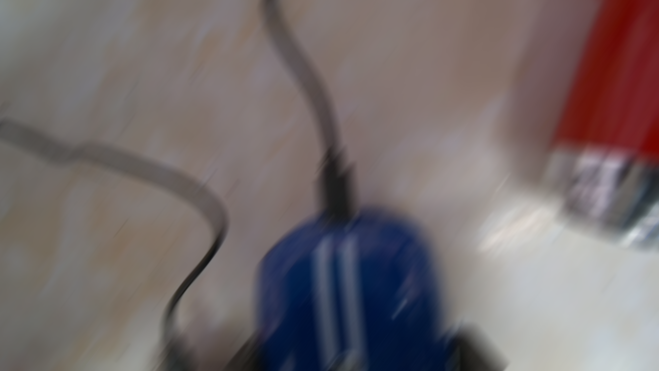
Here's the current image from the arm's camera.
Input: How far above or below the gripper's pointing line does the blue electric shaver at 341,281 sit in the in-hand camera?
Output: 1.3 in up
